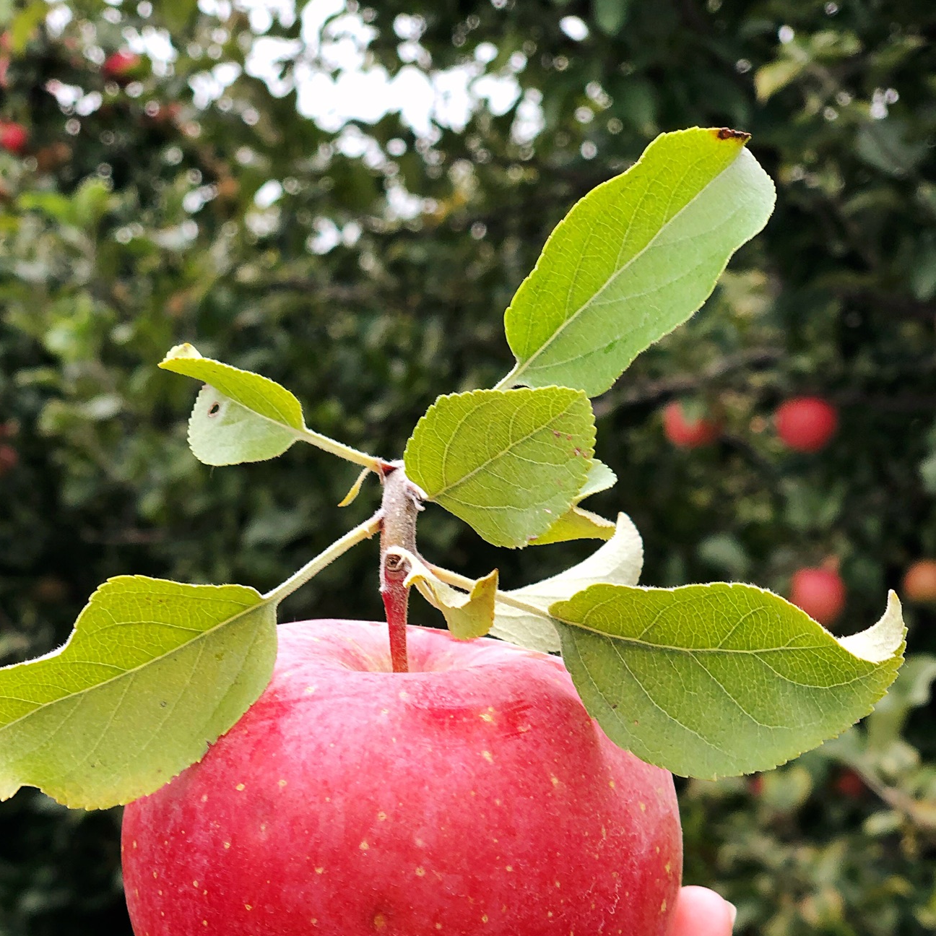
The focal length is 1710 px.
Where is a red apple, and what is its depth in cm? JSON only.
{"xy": [408, 887], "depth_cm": 23.6}
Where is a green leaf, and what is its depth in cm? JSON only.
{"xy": [718, 674], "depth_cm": 23.8}
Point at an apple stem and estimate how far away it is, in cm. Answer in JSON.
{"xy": [398, 555], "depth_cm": 24.6}
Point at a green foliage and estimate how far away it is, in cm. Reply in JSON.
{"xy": [110, 695], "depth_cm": 24.0}
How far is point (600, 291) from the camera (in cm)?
25.5
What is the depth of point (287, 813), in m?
0.239
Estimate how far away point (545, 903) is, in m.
0.241
